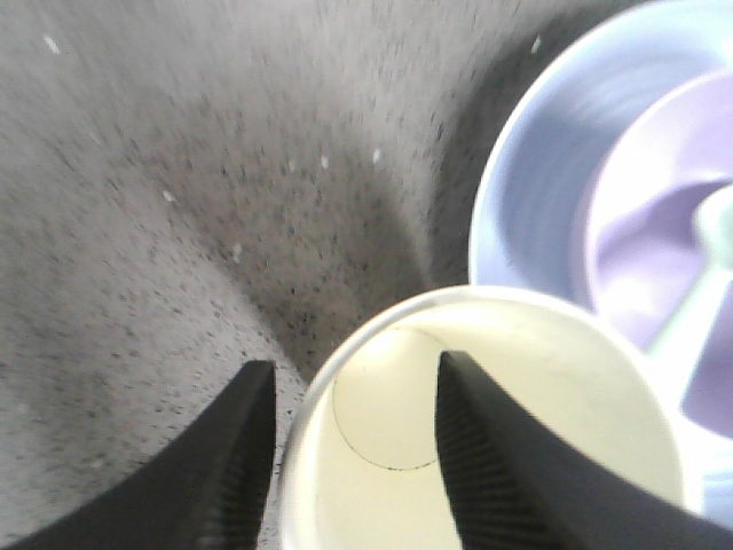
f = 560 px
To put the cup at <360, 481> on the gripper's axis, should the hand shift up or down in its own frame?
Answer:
Down
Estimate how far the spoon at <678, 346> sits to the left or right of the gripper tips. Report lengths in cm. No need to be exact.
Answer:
Right: 11 centimetres
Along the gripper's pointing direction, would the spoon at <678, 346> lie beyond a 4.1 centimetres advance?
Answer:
Yes
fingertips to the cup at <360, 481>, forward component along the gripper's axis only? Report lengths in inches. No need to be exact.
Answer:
3 inches
